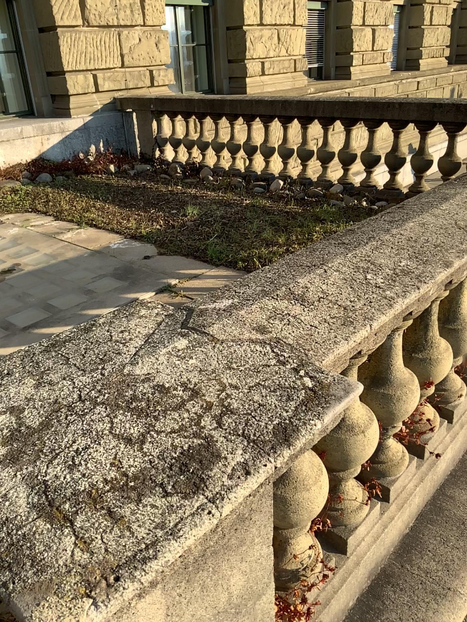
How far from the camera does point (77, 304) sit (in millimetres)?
2949

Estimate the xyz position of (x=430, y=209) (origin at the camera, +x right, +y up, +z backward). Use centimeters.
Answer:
(59, 28, -154)

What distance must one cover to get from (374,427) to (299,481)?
1.44ft

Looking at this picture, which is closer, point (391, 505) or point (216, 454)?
point (216, 454)

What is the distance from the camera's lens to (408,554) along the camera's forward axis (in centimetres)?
172

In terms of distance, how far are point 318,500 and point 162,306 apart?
710 mm

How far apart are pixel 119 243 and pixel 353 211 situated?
1947mm

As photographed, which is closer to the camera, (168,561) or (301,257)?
(168,561)

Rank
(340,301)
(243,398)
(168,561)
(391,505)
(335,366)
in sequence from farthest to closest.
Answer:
(391,505)
(340,301)
(335,366)
(243,398)
(168,561)

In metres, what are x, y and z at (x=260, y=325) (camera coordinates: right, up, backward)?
(0.05, -0.04, -0.93)

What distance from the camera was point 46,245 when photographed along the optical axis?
390 cm

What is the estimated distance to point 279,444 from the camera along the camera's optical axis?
0.66 metres

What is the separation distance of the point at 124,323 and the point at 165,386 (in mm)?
237

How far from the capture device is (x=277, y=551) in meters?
1.28

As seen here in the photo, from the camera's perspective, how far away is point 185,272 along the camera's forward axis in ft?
10.3

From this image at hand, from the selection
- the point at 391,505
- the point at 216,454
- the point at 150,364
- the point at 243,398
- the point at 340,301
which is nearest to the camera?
the point at 216,454

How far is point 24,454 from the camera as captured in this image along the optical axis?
2.15 feet

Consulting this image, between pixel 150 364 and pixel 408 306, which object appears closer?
pixel 150 364

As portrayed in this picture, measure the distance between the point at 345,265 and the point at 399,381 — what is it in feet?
2.09

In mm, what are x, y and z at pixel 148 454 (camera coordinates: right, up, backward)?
(-104, -187, -642)

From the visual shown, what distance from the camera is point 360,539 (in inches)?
61.8

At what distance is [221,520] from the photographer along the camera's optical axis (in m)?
0.58

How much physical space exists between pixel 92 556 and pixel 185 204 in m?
4.36
